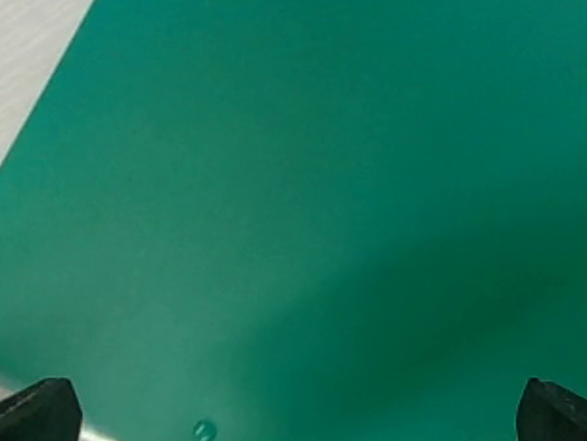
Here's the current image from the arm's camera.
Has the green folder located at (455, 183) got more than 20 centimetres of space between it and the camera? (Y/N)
Y
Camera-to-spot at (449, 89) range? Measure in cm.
28.0 centimetres
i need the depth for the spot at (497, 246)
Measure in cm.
27.6 centimetres
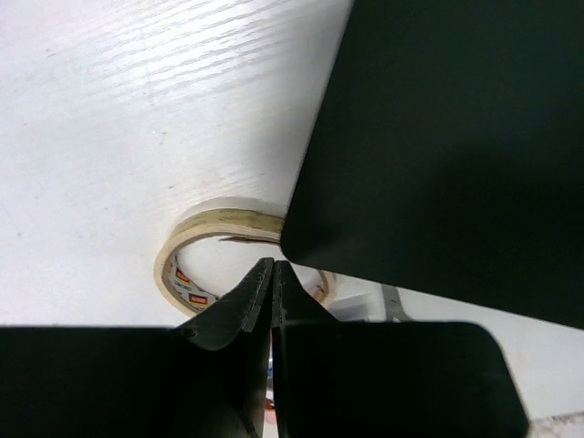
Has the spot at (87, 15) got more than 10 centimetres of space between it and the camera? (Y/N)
Y
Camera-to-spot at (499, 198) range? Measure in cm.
18.3 centimetres
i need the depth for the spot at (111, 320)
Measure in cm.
24.5 centimetres
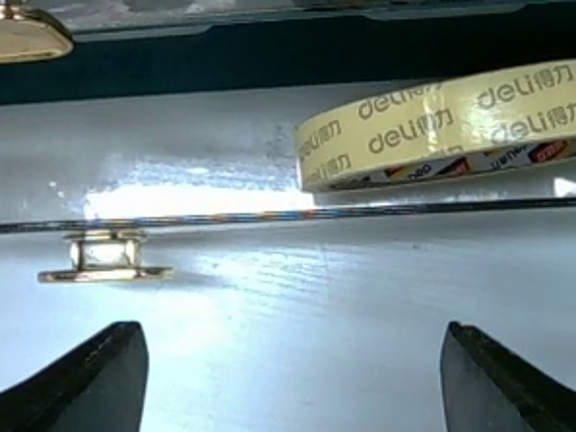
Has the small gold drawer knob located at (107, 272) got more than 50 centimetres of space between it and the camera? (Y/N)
N
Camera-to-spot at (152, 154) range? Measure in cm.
27.5 centimetres
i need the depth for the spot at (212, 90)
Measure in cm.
27.4 centimetres
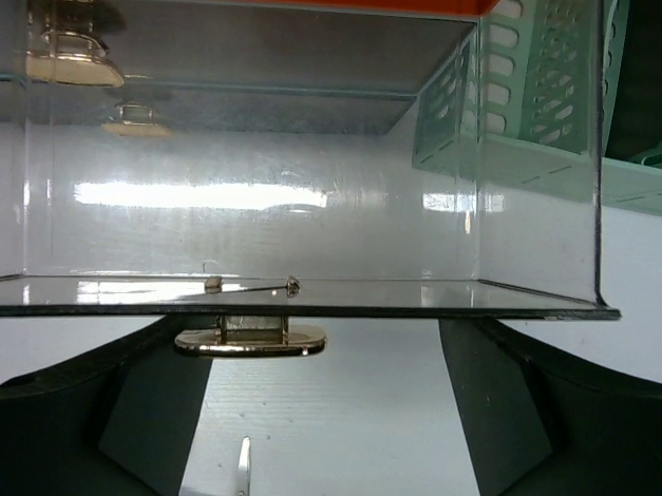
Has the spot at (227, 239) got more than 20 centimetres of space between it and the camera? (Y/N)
Y
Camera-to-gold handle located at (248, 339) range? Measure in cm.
10.7 centimetres
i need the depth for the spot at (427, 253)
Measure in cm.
31.9 centimetres
